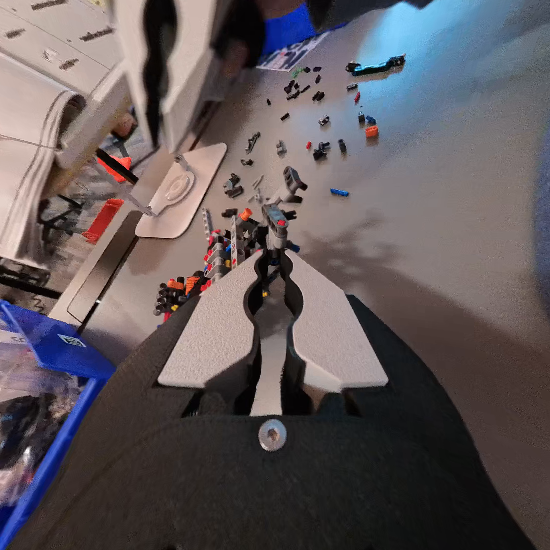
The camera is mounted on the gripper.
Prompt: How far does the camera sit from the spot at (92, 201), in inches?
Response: around 124.6 in

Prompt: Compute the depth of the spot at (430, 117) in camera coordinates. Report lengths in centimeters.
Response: around 26.9 cm

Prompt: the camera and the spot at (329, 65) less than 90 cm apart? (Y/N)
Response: Y

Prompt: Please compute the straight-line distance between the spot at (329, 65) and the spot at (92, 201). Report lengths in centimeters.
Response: around 383.7 cm

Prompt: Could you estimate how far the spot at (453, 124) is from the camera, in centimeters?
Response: around 25.1 cm

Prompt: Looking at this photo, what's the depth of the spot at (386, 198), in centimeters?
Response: around 25.0 cm

